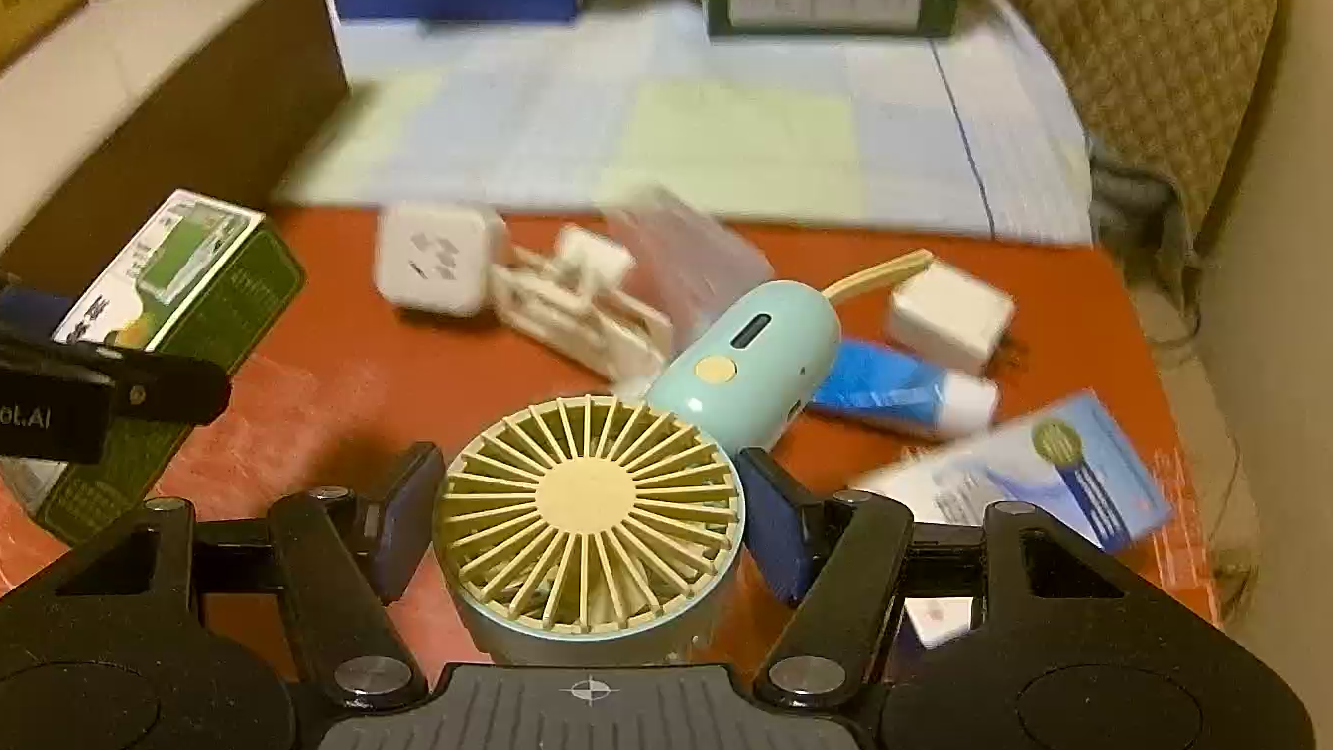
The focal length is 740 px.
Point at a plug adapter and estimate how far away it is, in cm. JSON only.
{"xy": [438, 257], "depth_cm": 33.9}
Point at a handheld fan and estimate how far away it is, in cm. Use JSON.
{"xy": [591, 513], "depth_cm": 12.1}
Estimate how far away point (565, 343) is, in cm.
32.6
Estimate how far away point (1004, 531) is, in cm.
7.7
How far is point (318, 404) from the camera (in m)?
0.322
